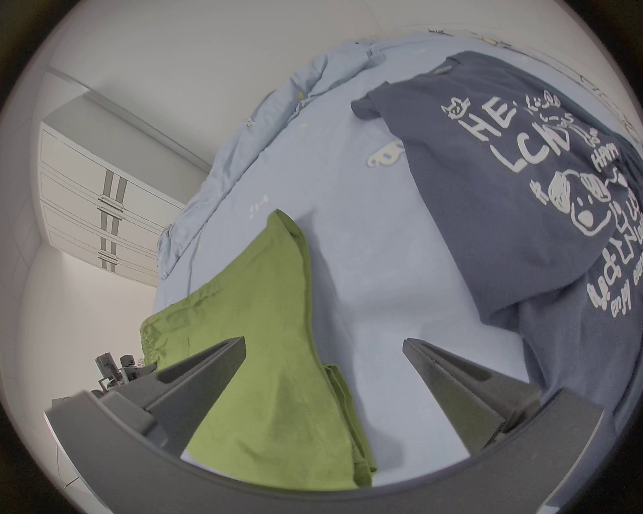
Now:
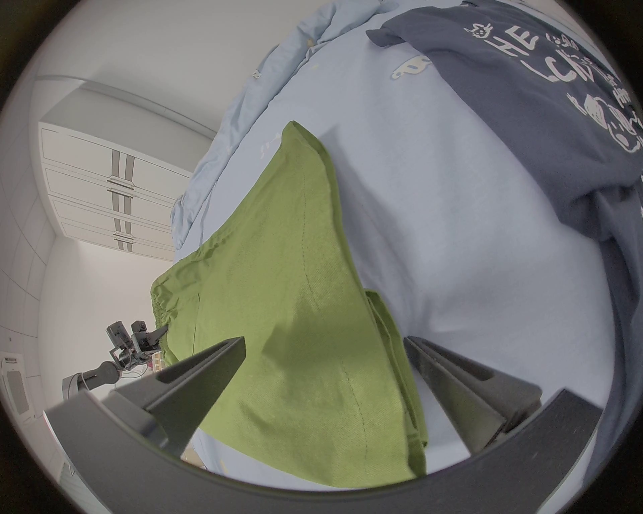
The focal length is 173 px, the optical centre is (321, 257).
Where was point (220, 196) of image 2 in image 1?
[209, 242]
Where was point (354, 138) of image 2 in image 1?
[328, 227]
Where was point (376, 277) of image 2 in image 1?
[337, 354]
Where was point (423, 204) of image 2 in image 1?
[373, 303]
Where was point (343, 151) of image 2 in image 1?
[318, 238]
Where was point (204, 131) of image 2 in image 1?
[197, 162]
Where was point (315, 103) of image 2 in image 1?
[299, 174]
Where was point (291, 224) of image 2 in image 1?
[274, 305]
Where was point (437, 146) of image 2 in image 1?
[390, 251]
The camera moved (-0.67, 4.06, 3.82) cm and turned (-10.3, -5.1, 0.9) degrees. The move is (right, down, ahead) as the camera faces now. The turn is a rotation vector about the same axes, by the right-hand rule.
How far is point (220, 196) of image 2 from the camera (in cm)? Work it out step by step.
Match in image 1: (209, 242)
Lens distortion: too large to triangulate
Depth by eye ≈ 38.0 cm
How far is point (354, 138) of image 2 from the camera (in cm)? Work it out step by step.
Match in image 1: (328, 227)
Lens distortion: too large to triangulate
Depth by eye ≈ 13.0 cm
